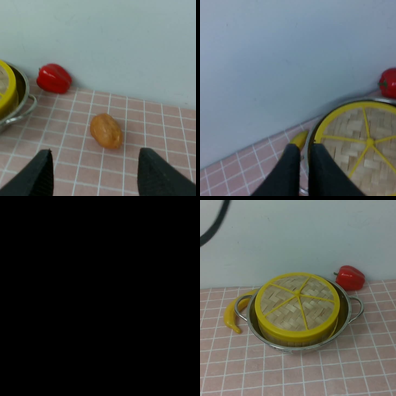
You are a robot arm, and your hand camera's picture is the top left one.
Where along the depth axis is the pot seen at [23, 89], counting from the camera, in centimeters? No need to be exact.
58
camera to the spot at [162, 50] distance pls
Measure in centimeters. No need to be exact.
60
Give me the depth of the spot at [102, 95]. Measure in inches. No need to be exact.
27
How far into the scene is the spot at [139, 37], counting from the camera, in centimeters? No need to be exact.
59
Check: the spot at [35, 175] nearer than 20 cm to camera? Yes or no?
yes
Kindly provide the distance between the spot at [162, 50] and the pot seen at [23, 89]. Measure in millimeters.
345
